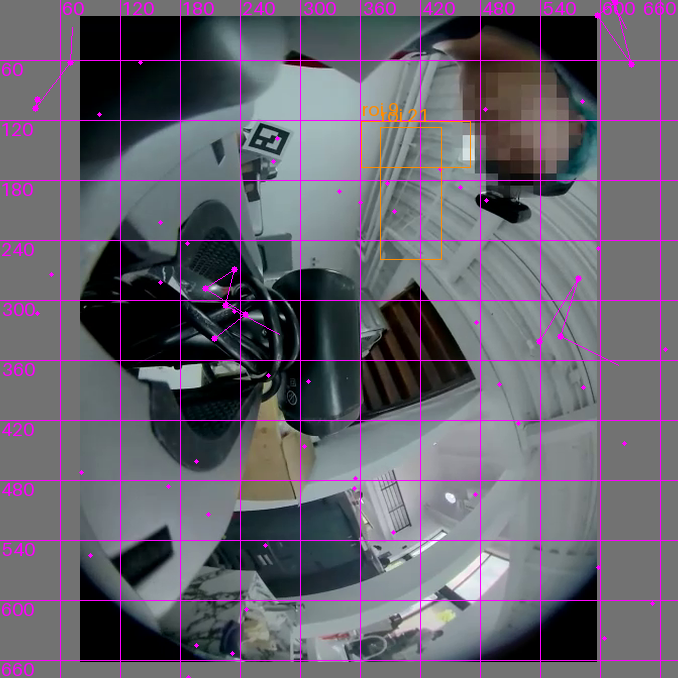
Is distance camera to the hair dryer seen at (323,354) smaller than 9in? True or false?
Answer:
True.
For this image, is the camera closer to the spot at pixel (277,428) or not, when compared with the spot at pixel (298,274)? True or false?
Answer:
False.
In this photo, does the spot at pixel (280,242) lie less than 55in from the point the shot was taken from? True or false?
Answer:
False.
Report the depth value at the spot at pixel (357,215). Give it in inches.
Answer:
78.6in.
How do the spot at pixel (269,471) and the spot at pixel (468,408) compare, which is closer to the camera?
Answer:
The spot at pixel (269,471).
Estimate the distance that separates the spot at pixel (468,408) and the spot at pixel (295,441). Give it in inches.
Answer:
50.7in.
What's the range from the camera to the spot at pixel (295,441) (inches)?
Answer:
25.0in.
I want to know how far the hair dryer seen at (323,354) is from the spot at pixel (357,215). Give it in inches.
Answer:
106.7in.
